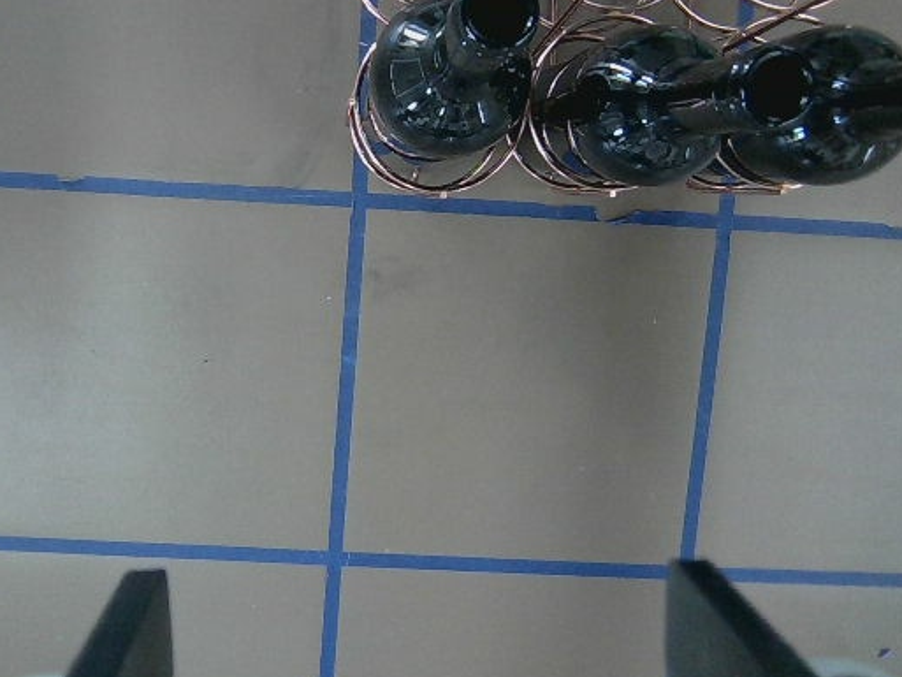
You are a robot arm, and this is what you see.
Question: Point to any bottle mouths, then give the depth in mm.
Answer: x=496, y=11, 266 millimeters

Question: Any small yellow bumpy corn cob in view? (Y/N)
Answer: N.

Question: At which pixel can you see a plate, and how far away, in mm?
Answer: There isn't a plate in this view.

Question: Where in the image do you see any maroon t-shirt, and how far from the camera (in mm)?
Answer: I can't tell, because I don't see any maroon t-shirt.

